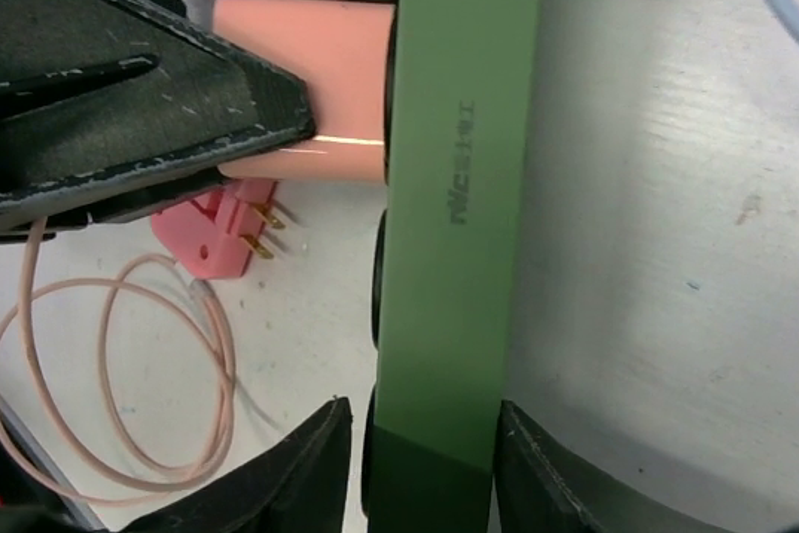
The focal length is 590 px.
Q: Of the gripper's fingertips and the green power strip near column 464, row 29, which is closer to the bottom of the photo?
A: the gripper's fingertips
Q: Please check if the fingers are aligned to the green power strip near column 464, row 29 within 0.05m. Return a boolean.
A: false
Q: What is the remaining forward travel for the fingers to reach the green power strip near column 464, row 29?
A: about 4.2cm
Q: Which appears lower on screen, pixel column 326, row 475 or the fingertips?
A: pixel column 326, row 475
